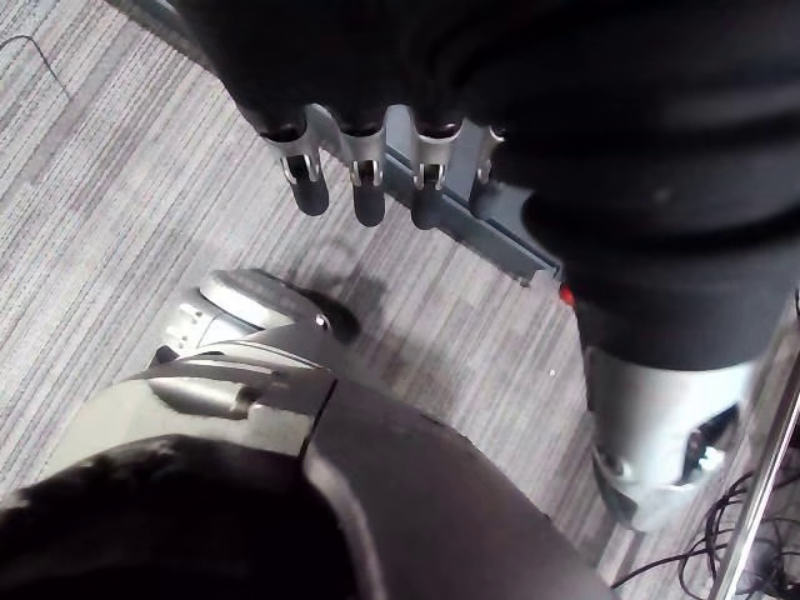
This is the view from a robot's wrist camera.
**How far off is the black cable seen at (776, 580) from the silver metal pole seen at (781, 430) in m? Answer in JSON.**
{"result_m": 0.399}

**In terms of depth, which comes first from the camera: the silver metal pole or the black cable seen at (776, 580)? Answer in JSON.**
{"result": "silver metal pole"}

